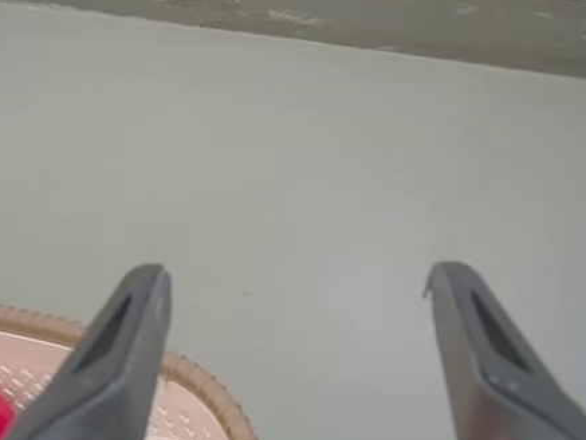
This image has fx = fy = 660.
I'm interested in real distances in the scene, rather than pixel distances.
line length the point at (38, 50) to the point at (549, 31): 43.1cm
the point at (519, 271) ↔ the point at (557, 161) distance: 10.0cm
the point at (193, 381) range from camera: 25.6cm
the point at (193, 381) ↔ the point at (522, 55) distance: 39.7cm
